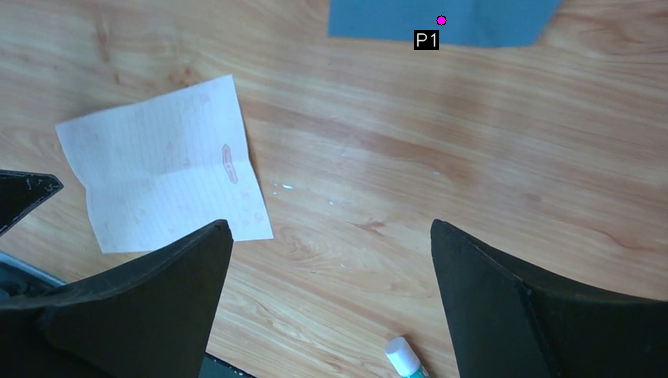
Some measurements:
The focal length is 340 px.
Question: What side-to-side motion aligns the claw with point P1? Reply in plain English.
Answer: 2.9 inches to the right, approximately.

